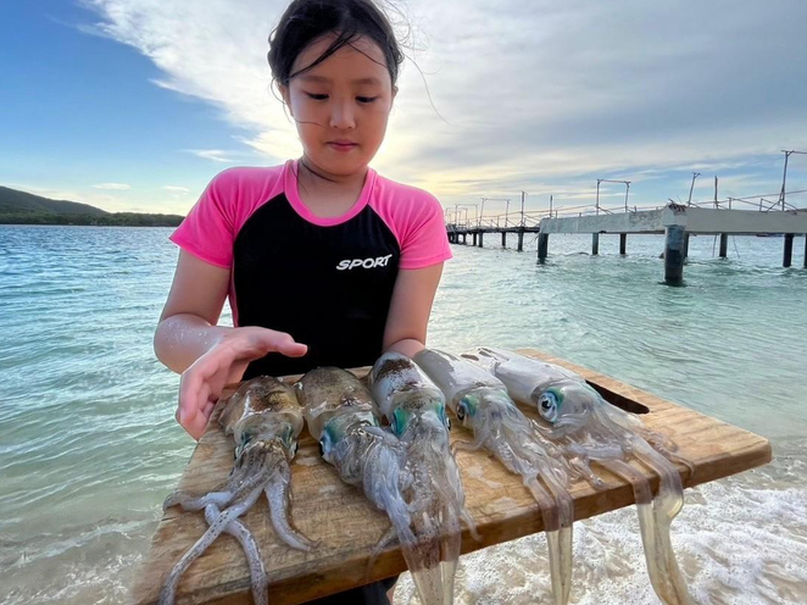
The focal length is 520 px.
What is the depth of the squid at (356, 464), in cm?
41.3
